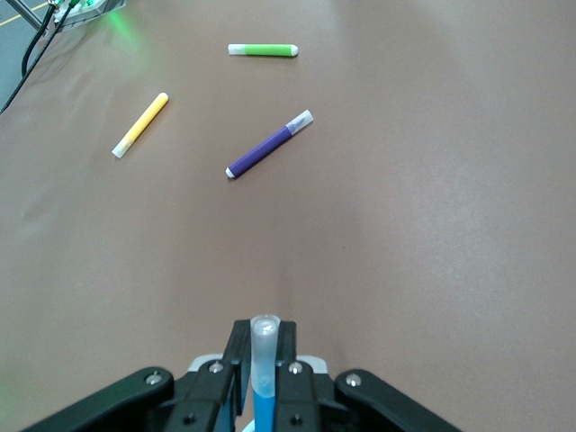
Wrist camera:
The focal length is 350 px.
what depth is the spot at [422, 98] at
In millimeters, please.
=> ~402 mm
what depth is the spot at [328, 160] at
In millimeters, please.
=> ~408 mm
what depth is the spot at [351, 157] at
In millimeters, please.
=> ~398 mm
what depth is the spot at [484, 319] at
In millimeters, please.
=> ~280 mm
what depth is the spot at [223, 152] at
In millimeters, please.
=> ~476 mm
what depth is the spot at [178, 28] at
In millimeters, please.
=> ~684 mm
